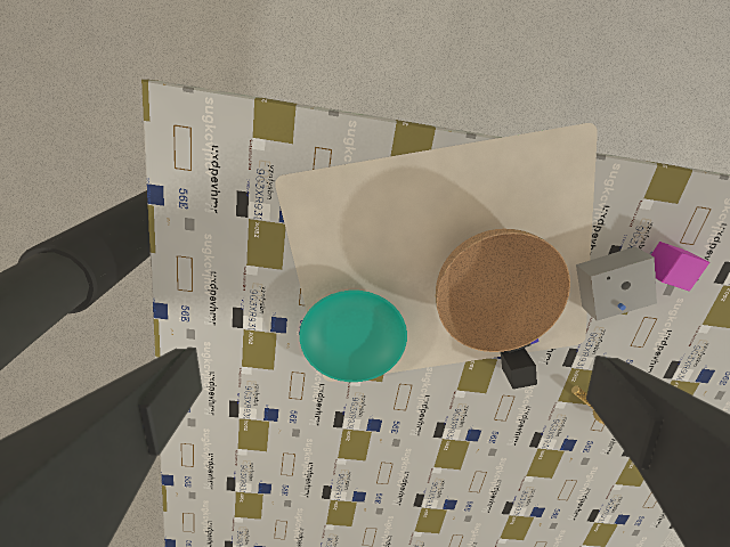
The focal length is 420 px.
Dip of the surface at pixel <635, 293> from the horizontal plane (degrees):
0°
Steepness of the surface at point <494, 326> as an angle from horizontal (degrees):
59°
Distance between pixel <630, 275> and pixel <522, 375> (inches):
6.8 inches
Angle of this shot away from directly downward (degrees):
24°
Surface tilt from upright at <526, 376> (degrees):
90°
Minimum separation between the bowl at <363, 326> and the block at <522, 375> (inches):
5.3 inches
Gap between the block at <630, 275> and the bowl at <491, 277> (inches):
1.5 inches
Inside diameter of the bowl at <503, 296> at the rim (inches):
5.7 inches
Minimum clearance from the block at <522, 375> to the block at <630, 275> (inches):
3.5 inches
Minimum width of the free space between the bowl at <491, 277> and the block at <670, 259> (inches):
4.8 inches
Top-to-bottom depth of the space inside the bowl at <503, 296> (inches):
2.1 inches
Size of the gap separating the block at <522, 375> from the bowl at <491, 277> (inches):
1.7 inches
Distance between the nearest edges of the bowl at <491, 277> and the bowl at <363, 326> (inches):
1.8 inches
